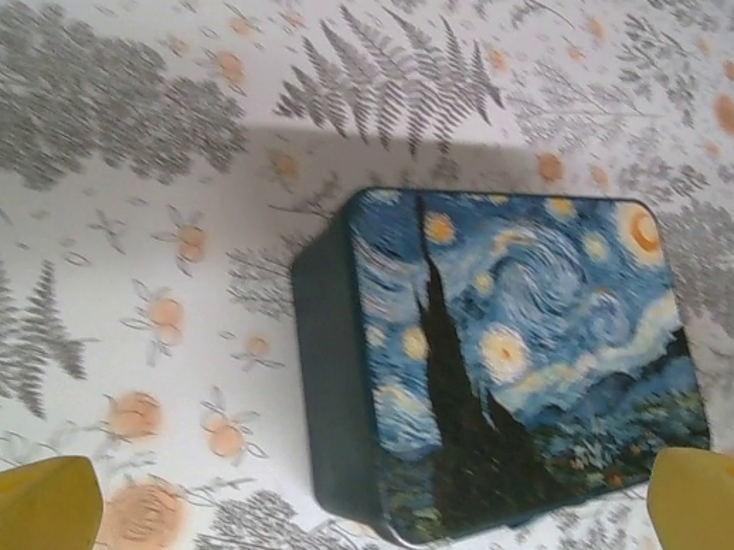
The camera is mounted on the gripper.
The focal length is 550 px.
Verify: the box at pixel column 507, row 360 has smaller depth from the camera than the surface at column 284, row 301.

Yes.

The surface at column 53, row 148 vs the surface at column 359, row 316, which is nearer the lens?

The surface at column 359, row 316.

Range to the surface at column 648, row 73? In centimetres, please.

44.2 cm.

